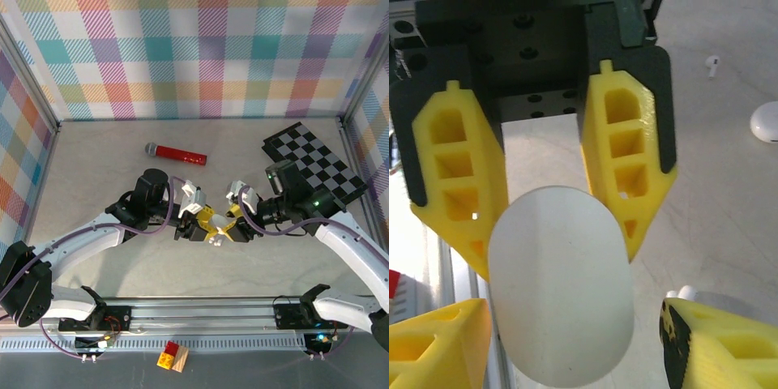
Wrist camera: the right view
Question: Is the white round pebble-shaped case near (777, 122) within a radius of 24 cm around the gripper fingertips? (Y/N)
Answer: N

